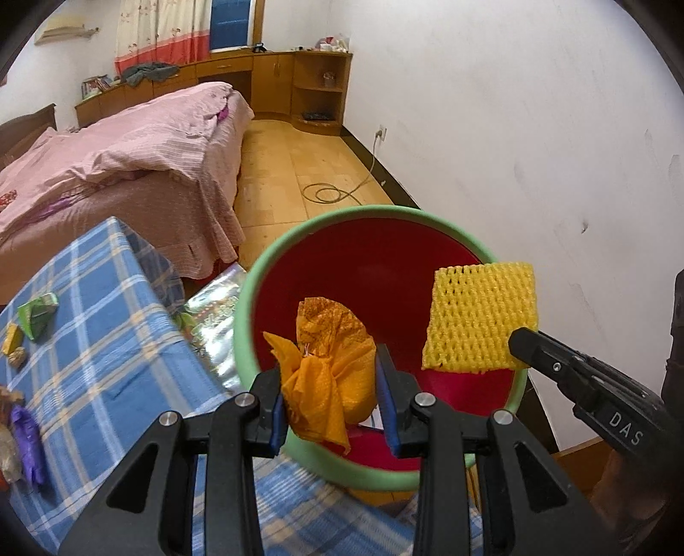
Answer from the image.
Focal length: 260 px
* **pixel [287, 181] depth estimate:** 145.6 cm
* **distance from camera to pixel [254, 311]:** 17.0 cm
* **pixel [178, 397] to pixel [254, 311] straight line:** 8.1 cm
